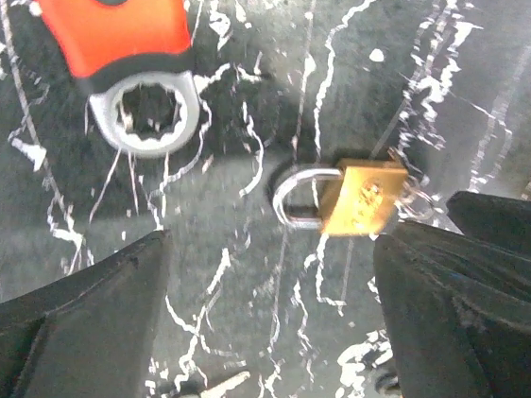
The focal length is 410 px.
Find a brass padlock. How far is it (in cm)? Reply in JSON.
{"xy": [363, 189], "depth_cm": 17.3}
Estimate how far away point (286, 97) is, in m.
0.149
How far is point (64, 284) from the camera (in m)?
0.093
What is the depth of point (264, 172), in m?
0.166
